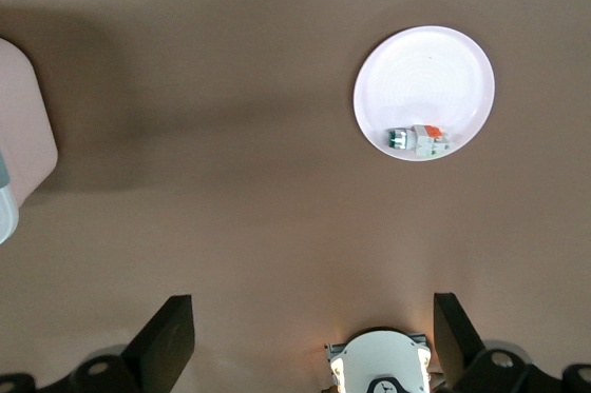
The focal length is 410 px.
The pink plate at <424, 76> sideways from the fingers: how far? 126mm to the right
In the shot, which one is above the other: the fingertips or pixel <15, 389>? the fingertips
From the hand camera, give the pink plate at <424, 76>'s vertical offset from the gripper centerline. 114mm up
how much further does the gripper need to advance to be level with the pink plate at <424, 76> 386mm
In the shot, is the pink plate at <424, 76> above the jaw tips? yes
